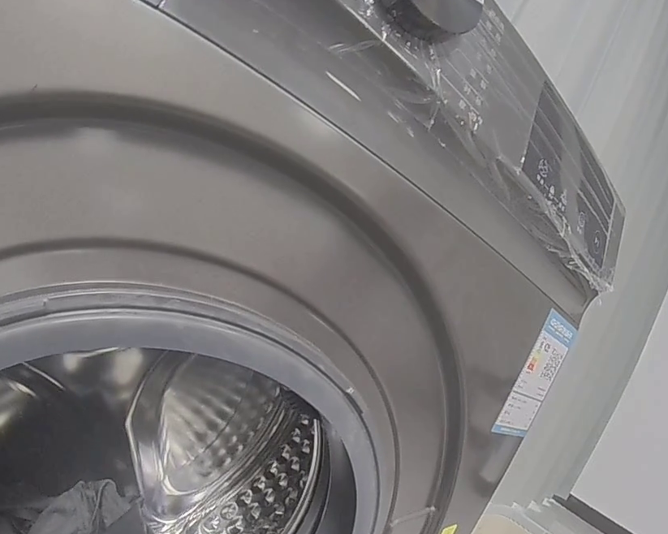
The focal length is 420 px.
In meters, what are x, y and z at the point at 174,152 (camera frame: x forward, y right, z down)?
(0.160, -0.061, -0.044)

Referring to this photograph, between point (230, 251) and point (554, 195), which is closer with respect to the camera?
point (230, 251)

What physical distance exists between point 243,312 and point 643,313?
2.35 meters

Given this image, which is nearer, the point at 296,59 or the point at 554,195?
the point at 296,59

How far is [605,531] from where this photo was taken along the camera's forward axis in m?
1.73

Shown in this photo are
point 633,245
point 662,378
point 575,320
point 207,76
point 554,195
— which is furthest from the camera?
point 662,378

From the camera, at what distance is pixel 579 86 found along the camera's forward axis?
3.614 ft

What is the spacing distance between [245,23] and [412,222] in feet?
0.39

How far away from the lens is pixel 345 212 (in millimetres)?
199

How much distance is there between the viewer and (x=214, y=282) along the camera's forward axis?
0.18 m

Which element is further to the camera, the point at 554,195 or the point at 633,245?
the point at 633,245

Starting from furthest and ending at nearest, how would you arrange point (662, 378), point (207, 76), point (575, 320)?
point (662, 378)
point (575, 320)
point (207, 76)

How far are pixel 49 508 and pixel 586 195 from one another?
519 millimetres

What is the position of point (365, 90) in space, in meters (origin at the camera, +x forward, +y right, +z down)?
(0.180, 0.012, -0.077)

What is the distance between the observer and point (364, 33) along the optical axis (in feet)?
0.55

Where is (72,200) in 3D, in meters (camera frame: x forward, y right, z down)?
(0.148, -0.096, -0.027)

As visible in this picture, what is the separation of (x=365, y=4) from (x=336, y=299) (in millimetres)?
135

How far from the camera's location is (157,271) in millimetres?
169

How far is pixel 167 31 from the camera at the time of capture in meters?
0.14

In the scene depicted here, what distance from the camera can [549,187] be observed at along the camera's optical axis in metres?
0.25

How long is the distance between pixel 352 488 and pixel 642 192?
1.84m

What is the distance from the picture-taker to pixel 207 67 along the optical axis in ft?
0.49

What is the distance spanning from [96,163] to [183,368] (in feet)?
1.22
